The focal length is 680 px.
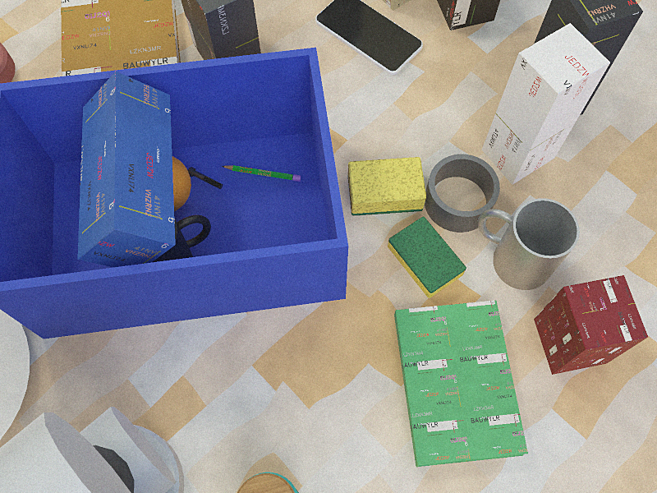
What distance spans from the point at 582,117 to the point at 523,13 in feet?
0.650

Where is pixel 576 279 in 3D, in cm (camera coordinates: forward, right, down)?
(87.6, 31.8, 4.3)

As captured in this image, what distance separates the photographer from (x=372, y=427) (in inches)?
31.68

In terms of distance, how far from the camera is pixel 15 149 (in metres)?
0.812

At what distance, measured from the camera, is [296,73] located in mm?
837

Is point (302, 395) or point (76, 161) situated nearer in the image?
point (302, 395)

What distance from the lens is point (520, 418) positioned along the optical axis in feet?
2.583

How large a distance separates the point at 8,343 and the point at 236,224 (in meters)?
0.315

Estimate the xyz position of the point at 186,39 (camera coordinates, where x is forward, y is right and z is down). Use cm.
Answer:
(103.1, -21.4, -31.2)

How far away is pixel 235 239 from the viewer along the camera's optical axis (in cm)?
89.8

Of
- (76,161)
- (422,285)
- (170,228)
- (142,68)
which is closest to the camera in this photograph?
(170,228)

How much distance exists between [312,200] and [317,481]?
0.360 meters

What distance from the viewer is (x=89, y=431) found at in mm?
679

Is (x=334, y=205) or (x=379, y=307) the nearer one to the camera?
(x=334, y=205)

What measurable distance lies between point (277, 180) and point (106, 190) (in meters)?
0.276

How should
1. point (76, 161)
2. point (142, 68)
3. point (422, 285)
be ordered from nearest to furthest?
1. point (142, 68)
2. point (422, 285)
3. point (76, 161)

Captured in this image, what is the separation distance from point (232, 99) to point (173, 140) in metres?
0.121

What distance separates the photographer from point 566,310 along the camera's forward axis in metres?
0.749

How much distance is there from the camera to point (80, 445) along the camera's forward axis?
0.445 meters

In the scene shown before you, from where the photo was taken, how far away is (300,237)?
2.948ft

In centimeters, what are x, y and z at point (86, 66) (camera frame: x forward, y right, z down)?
(97.2, -34.4, -25.6)

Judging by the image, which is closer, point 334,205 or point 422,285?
point 334,205

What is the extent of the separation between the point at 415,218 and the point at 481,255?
99 millimetres
